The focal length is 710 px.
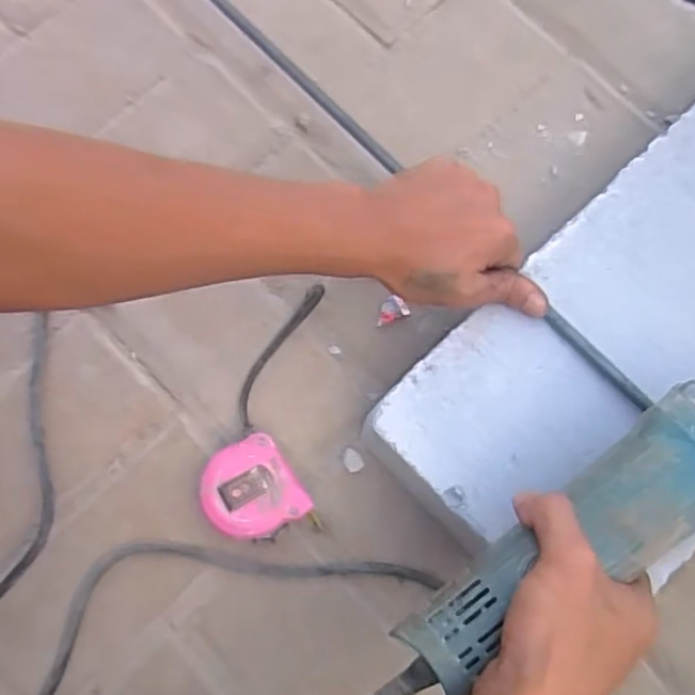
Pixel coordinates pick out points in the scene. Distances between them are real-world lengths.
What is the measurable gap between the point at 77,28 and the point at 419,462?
0.443m

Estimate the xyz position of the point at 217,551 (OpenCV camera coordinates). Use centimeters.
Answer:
(-8.8, 14.0, 46.9)

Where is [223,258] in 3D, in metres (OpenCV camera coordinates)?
(-0.057, -0.039, 0.341)

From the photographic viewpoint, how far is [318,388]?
1.664ft

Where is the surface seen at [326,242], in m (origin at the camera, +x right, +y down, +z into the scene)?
(-0.010, -0.051, 0.371)

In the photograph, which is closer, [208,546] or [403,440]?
[403,440]

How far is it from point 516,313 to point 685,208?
0.433 feet

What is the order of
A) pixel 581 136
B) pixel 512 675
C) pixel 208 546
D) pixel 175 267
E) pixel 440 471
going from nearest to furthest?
pixel 512 675 → pixel 175 267 → pixel 440 471 → pixel 208 546 → pixel 581 136

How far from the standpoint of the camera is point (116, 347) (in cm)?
52.3

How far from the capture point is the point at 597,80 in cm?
57.4

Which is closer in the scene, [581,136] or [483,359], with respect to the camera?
[483,359]

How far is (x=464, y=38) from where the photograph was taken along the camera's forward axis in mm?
594

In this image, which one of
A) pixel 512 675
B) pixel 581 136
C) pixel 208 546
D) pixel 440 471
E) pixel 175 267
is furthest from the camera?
pixel 581 136

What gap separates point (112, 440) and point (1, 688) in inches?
6.92

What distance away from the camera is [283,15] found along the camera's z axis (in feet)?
1.999

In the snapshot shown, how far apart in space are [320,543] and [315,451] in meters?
0.065

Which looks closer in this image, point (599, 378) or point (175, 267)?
point (175, 267)

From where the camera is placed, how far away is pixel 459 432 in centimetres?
42.1

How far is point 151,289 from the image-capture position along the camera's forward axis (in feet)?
1.101

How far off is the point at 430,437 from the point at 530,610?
0.144 meters

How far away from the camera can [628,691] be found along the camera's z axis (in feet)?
1.433

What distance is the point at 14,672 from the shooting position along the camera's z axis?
0.450 metres

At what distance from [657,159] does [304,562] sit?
1.145 feet
